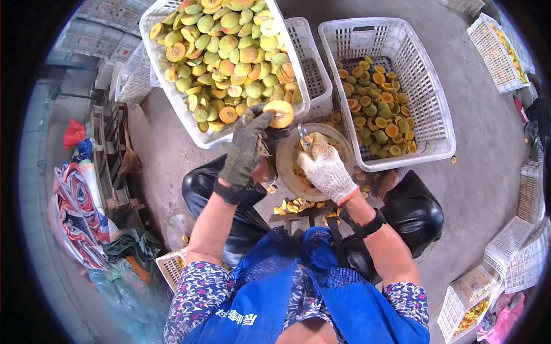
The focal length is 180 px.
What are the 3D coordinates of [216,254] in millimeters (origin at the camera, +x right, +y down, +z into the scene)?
(-150, 163, 326)

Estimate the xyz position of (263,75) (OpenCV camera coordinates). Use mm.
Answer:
(-71, -292, 439)

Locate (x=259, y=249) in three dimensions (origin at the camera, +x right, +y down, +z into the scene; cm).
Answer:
(-7.0, 17.6, 40.7)

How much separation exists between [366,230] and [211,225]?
28.6 cm

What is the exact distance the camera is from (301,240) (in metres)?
0.402

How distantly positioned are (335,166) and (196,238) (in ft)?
0.966

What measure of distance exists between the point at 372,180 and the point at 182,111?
2.465ft

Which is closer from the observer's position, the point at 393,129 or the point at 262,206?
the point at 393,129

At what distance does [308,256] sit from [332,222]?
0.541 feet

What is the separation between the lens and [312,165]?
296mm

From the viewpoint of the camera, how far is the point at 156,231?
3.645 feet

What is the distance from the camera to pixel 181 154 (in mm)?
949

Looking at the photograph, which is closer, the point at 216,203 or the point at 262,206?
the point at 216,203

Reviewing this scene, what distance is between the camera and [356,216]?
283mm

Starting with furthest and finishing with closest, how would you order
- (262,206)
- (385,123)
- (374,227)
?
(262,206) > (385,123) > (374,227)

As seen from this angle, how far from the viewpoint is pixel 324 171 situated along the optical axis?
289 millimetres

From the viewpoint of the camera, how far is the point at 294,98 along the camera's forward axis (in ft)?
1.540

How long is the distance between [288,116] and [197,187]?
0.280 meters

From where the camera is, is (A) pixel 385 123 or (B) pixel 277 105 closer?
(B) pixel 277 105

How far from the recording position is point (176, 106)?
405mm

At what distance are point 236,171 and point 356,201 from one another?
21.2cm

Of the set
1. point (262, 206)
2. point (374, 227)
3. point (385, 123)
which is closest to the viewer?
point (374, 227)

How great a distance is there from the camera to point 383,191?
599 mm
